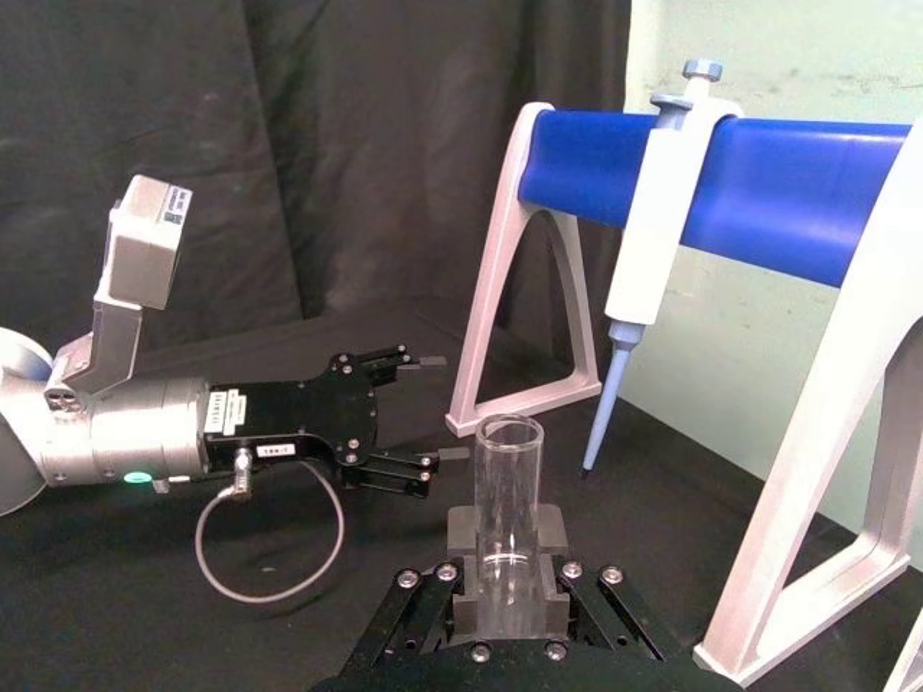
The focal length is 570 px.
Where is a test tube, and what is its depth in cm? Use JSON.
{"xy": [498, 431], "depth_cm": 14.5}
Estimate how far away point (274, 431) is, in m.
0.321
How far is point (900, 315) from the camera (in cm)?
23.0
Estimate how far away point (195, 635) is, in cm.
33.2
